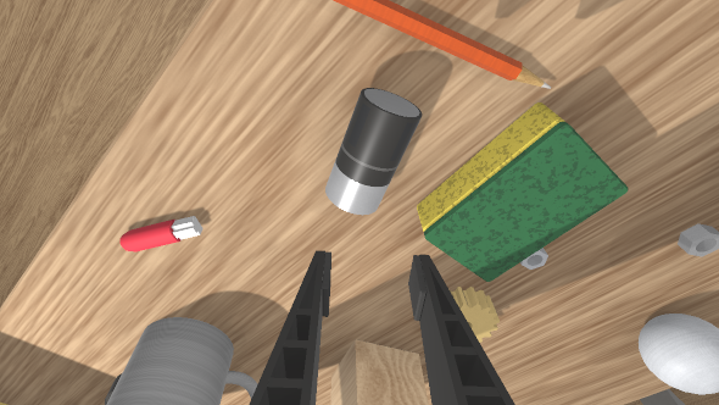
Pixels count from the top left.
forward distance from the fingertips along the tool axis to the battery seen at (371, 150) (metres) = 0.07
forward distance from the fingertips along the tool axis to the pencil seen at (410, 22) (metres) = 0.10
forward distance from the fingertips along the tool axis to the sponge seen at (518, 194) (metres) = 0.08
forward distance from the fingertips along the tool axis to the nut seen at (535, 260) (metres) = 0.10
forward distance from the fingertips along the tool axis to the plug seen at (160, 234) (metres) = 0.09
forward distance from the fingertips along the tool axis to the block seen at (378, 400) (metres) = 0.06
